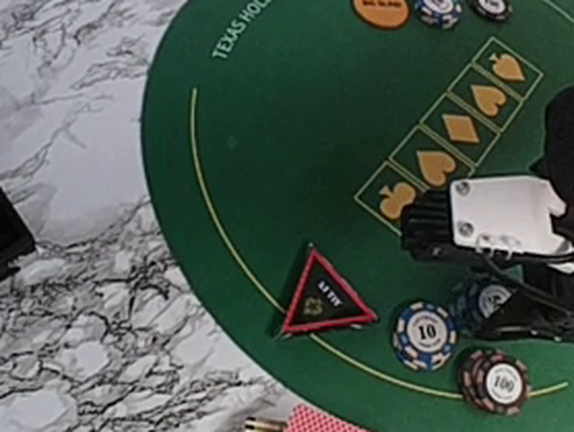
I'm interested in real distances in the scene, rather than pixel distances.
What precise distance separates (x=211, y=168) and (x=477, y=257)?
0.674ft

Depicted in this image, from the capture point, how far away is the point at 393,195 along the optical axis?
495 mm

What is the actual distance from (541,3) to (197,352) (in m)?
0.467

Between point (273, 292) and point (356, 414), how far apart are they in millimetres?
94

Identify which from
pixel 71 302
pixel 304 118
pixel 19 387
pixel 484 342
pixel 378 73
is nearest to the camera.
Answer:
pixel 19 387

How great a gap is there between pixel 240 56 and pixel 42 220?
20.0 cm

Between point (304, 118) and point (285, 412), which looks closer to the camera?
point (285, 412)

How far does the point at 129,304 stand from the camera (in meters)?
0.428

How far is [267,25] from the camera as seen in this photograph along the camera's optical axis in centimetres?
55.2

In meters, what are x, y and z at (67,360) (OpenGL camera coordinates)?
(-0.133, -0.089, -0.405)

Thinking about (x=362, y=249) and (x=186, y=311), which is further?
(x=362, y=249)

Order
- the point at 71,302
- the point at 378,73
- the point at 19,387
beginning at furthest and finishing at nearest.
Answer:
the point at 378,73 → the point at 71,302 → the point at 19,387

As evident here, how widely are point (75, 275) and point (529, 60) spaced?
0.422 metres

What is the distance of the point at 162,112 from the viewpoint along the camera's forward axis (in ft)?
1.630

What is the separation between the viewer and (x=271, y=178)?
1.594 ft

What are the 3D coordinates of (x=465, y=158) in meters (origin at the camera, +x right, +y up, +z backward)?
(0.137, 0.044, -0.522)

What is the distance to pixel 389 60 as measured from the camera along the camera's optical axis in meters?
0.555

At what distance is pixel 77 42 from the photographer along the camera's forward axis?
51.6cm

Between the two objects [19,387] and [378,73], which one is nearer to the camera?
[19,387]

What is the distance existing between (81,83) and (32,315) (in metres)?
0.184

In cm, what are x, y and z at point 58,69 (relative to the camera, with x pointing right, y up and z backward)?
(-17.2, 11.2, -50.2)

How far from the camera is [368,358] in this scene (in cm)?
43.6

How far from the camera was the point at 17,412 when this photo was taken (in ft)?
1.261
